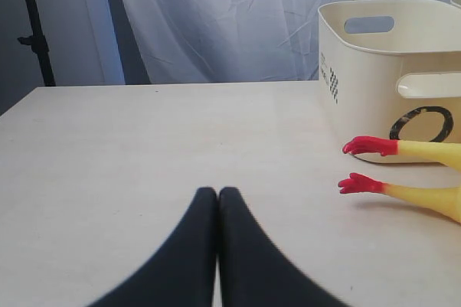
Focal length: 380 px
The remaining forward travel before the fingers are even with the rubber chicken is 198 mm.
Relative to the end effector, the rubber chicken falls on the right.
